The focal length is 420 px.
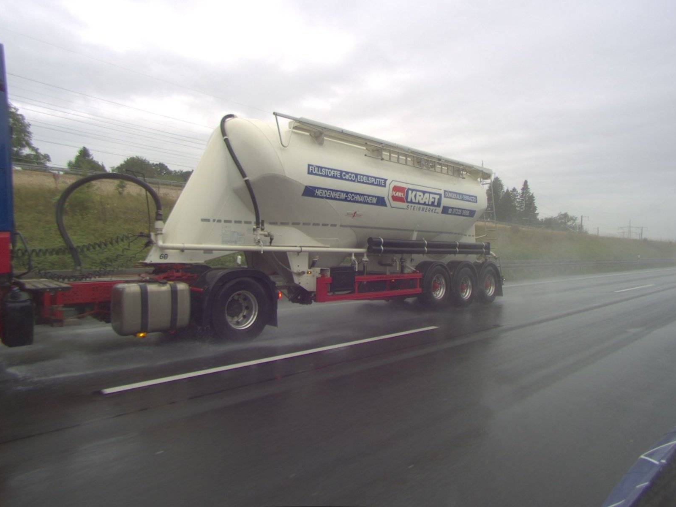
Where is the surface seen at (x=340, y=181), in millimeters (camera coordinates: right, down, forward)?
(54, -1320, 7979)

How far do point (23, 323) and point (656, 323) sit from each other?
10875mm

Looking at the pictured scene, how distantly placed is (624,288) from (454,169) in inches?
408

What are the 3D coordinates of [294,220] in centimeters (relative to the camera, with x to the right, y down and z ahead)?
(-83, -60, 794)

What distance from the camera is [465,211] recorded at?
36.3 ft

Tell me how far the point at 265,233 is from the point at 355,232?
6.36ft

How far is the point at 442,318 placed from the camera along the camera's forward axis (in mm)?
8933

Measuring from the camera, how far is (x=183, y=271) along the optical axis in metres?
7.41

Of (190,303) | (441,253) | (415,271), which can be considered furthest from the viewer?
(441,253)

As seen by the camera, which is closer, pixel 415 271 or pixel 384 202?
pixel 384 202

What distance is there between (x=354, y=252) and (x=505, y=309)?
3743 millimetres

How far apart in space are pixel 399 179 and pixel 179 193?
4669mm

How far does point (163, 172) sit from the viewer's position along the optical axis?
6.83 meters

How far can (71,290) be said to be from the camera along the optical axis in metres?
5.04

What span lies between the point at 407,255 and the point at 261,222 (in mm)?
4290

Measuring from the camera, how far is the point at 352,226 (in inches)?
335

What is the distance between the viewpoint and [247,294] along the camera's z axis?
21.5 feet

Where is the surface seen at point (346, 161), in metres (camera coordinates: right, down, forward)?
(0.16, -1.74, 8.17)

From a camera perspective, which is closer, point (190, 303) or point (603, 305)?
point (190, 303)

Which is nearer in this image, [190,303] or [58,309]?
[58,309]

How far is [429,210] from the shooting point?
10.0 metres

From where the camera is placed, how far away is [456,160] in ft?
36.0

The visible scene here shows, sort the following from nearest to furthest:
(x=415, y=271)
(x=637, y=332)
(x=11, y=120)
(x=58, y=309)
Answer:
(x=11, y=120) → (x=58, y=309) → (x=637, y=332) → (x=415, y=271)
